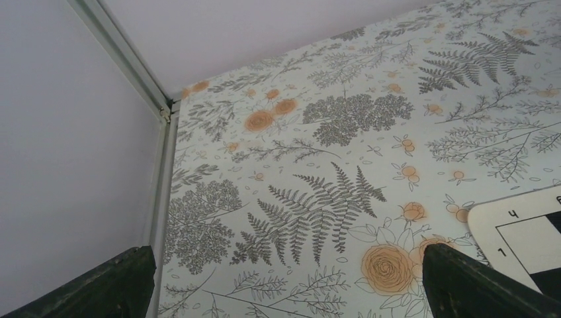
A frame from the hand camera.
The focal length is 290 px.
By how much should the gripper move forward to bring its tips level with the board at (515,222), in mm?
Approximately 113 millimeters.

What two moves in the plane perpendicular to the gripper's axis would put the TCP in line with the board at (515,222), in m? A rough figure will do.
To center the board at (515,222) on the tool axis, the gripper moves 0.18 meters to the right and 0.07 meters down.

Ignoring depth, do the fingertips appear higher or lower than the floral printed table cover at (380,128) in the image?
In the image, the fingertips appear lower than the floral printed table cover at (380,128).

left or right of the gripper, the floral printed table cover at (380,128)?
From what I can see, right.

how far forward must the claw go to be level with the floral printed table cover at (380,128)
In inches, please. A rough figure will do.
9 inches more.

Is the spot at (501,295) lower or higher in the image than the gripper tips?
In the image, the spot at (501,295) appears lower than the gripper tips.

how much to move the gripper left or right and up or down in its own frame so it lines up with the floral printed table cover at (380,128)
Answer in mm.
It's 107 millimeters to the right and 35 millimeters down.

